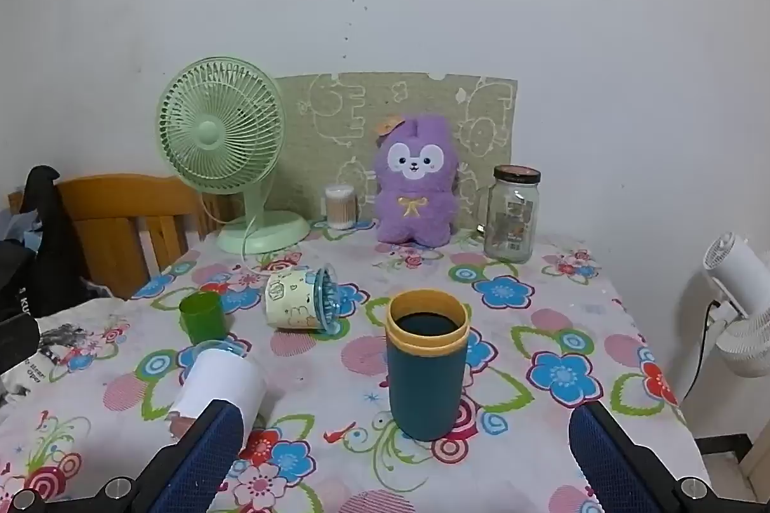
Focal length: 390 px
[request] If the two objects were actually the same size, which would look smaller in the image, the teal cup or the plush?
[reply] The plush
[request] If a sonar at the camera pinged, whose echo would come back first, the teal cup or the plush?
[reply] The teal cup
[request] To crop the plush out of the photo while keeping the teal cup, which edge should you trim from: bottom or top?
[reply] Top
[request] Suppose the picture is drawn on a screen starting at its top row. Which shows up first, the teal cup or the plush?
[reply] The plush
